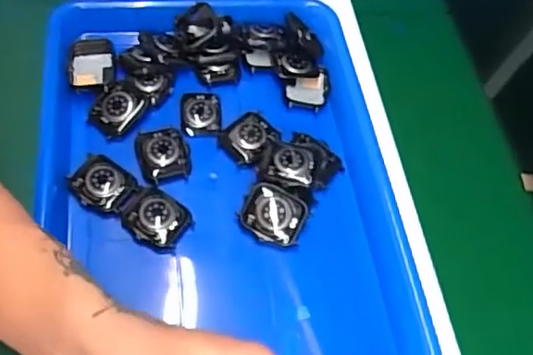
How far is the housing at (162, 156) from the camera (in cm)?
44.7
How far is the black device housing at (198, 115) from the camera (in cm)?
47.8
